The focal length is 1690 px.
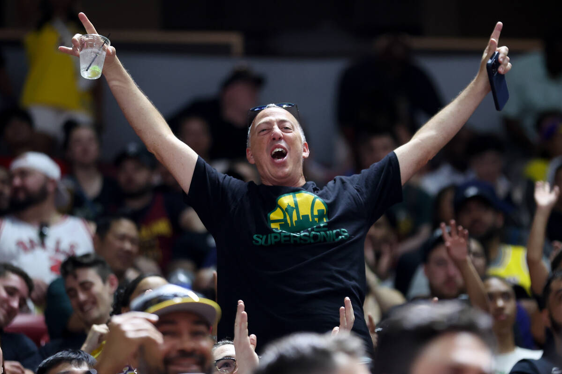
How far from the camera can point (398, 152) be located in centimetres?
759

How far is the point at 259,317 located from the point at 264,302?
0.07 metres

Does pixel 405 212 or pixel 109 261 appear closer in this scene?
pixel 109 261

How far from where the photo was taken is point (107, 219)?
11953 millimetres

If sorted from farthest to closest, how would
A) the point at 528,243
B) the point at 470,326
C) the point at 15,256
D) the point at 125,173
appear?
the point at 125,173
the point at 15,256
the point at 528,243
the point at 470,326

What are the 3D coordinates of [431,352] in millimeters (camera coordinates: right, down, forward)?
(368, 407, 4148)

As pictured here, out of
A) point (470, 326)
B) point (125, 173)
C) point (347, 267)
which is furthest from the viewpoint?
point (125, 173)

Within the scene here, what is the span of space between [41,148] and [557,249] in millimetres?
6204

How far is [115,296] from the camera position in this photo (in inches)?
349

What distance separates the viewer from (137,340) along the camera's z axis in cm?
447

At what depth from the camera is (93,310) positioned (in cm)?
947

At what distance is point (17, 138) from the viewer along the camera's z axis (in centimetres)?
1515

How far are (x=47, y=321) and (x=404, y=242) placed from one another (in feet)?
16.5

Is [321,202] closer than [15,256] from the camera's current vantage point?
Yes

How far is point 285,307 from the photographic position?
6711 millimetres

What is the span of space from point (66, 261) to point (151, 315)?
5441mm

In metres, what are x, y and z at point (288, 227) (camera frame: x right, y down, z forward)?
(0.03, 0.17, 7.00)

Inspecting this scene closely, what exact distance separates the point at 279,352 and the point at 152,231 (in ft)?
32.0

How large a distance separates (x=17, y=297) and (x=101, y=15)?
1009cm

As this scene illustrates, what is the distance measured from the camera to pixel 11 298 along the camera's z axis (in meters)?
9.27

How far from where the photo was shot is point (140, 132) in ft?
24.1

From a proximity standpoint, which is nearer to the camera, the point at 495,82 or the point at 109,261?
the point at 495,82

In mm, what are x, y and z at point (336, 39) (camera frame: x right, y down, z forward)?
(642, -1701, 19437)
